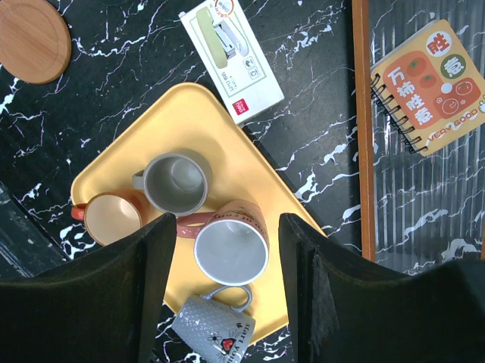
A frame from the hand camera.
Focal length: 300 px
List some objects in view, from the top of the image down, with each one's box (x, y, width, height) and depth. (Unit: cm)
- round wooden coaster: [0, 0, 71, 84], 31.9 cm
- white stapler box: [179, 0, 105, 126], 27.1 cm
- orange spiral notebook: [371, 20, 114, 136], 28.2 cm
- yellow tray: [71, 83, 250, 260], 32.6 cm
- gray mug: [132, 150, 80, 66], 34.1 cm
- orange mug: [71, 189, 79, 57], 33.9 cm
- pink mug: [177, 200, 92, 86], 31.7 cm
- gray mug: [171, 285, 84, 78], 33.6 cm

